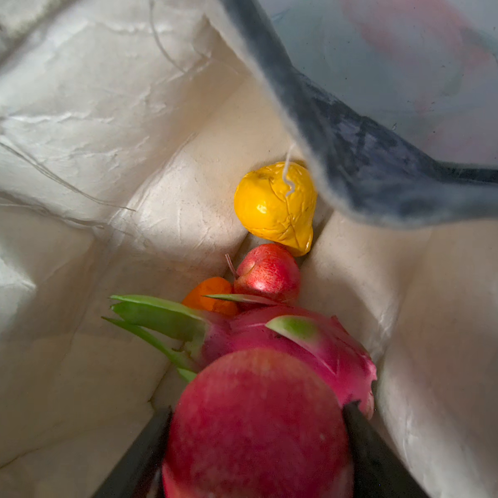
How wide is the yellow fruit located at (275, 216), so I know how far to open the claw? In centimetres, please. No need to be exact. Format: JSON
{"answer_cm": 6}

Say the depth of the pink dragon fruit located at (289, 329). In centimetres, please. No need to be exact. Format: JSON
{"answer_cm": 15}

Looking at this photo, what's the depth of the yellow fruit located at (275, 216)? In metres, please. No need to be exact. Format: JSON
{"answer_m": 0.21}

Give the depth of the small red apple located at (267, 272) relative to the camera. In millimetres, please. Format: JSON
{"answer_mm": 217}

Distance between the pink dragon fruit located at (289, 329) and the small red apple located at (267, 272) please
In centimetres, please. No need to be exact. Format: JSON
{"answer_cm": 7}

